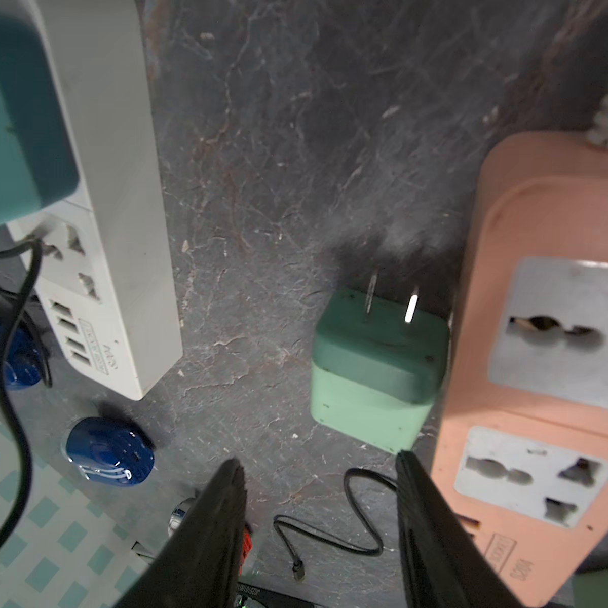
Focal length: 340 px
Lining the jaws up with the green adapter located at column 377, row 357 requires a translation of two centimetres right and three centimetres up.
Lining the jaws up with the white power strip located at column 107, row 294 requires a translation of eight centimetres left and three centimetres up.
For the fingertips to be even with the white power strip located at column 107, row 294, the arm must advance five centimetres.
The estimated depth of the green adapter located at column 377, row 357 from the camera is ten centimetres.
